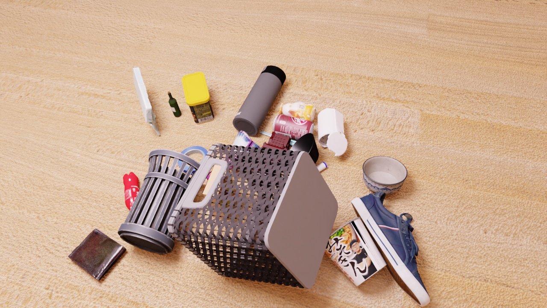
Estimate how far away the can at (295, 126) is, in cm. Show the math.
Edge pixels: (273, 122), (313, 132)
Actual size: about 12.2 cm
Apparent size = sqrt((313 - 273)^2 + (132 - 122)^2) = 41 px
Focal length: about 390 px
Depth = focal length * actual size / apparent size = 390 * 12.2 / 41 = 116.0 cm
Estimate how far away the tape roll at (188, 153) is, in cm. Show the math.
Edge pixels: (200, 146), (183, 171)
Actual size: about 9.1 cm
Apparent size = sqrt((200 - 183)^2 + (171 - 146)^2) = 30 px
Depth = focal length * actual size / apparent size = 390 * 9.1 / 30 = 118.3 cm
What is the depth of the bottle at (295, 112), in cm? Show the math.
Edge pixels: (280, 106), (314, 115)
Actual size: about 10.9 cm
Apparent size = sqrt((314 - 280)^2 + (115 - 106)^2) = 35 px
Depth = focal length * actual size / apparent size = 390 * 10.9 / 35 = 121.5 cm
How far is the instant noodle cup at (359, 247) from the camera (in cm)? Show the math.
Edge pixels: (337, 229), (370, 277)
Actual size: about 13.7 cm
Apparent size = sqrt((370 - 337)^2 + (277 - 229)^2) = 58 px
Depth = focal length * actual size / apparent size = 390 * 13.7 / 58 = 92.1 cm
